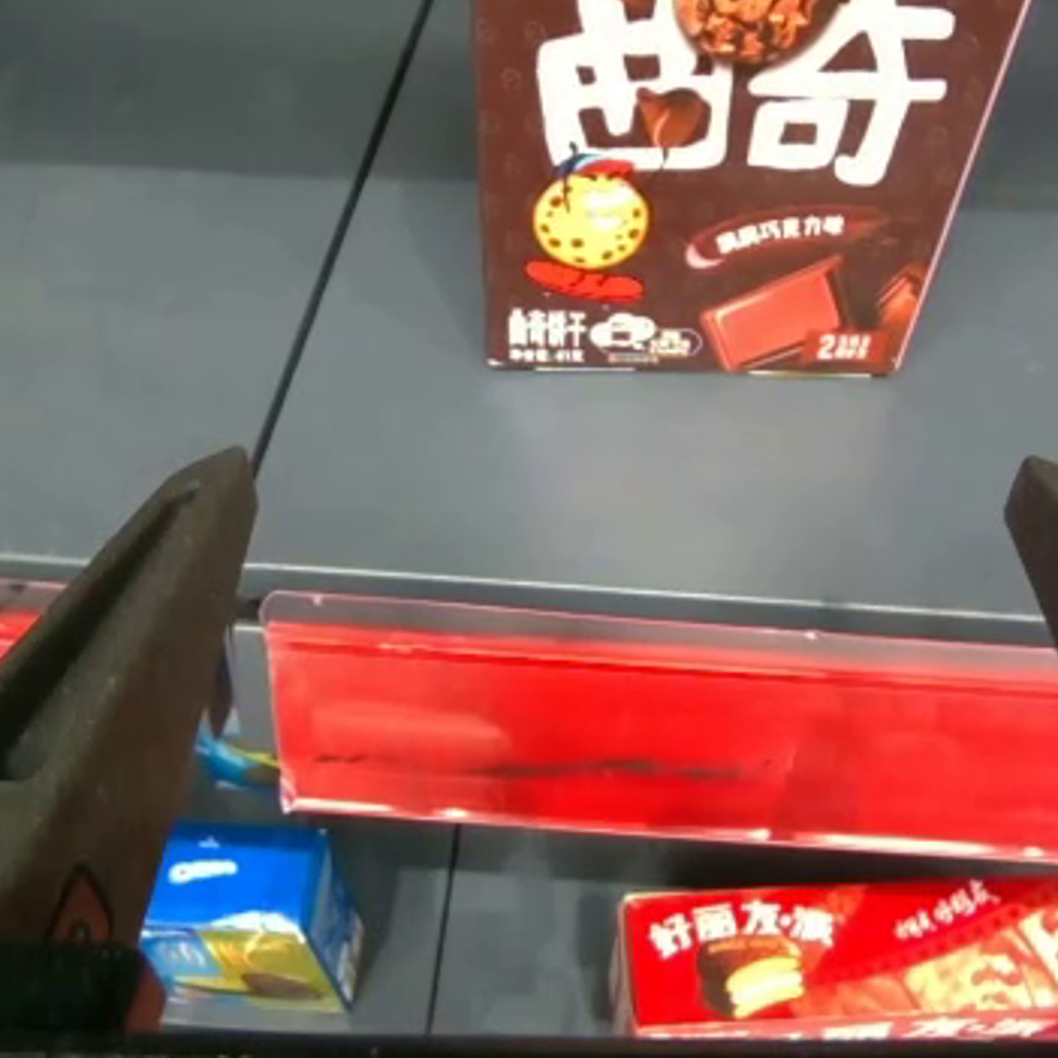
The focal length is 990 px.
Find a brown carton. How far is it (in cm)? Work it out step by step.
Position in the image: (739, 155)
Edge pixels: (480, 176), (966, 176)
Size in pixels = 966 − 480 = 486 px
True size ≈ 9.1 cm
Distance from the camera = focal length × true size / size in pixels = 990 × 9.1 / 486 = 18.5 cm
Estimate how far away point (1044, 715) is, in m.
0.180
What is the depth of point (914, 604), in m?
0.186
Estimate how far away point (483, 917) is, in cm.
60.8
